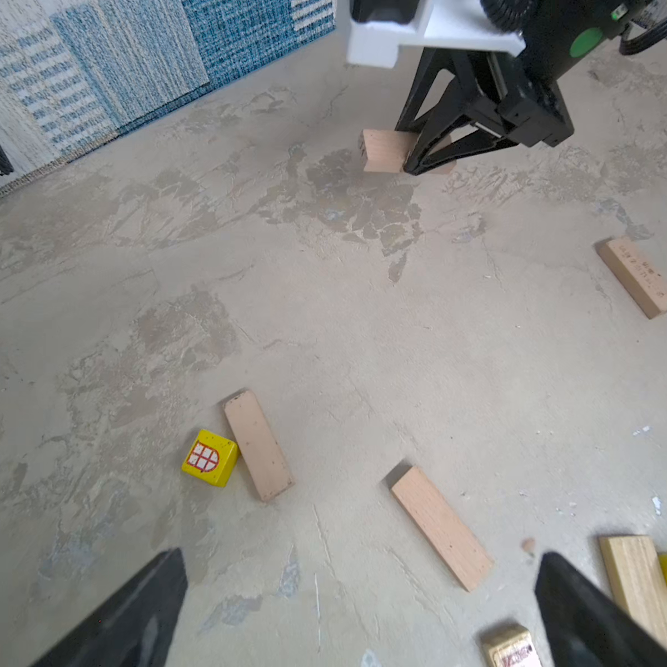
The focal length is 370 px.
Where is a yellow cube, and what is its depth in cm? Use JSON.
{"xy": [209, 459], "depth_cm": 26.7}
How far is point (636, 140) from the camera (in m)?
0.433
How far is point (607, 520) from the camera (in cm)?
26.7
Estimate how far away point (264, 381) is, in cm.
31.2
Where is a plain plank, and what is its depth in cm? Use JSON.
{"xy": [258, 445], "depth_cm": 27.6}
